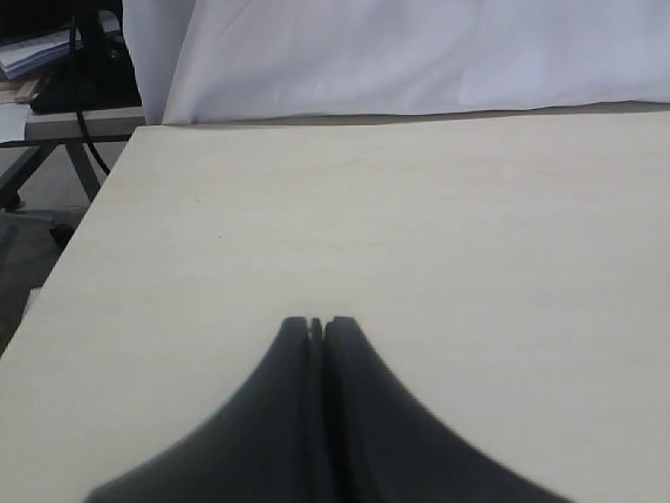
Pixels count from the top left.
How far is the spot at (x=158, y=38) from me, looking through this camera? The depth is 62.7 centimeters.
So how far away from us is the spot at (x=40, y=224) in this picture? The spot at (x=40, y=224) sits about 179.6 centimeters away.
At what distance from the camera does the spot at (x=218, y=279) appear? I'd say 43.9 centimeters.
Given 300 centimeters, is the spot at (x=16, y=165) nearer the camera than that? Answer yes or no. Yes.
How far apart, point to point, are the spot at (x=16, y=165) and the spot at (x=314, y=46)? It comes to 109.1 centimeters.
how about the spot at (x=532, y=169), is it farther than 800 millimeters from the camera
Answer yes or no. No.
